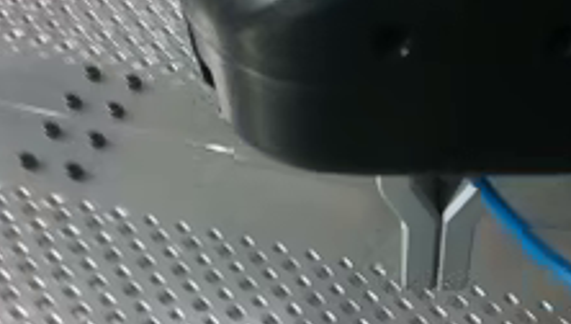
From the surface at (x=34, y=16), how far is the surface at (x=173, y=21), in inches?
4.0 in.

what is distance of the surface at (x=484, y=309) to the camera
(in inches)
16.9 in.

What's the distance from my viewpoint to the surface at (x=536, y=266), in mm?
455 mm.

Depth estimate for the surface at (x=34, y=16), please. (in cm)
62.1 cm.

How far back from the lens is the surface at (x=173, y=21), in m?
0.619 m.

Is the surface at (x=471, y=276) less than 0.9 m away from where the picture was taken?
Yes.

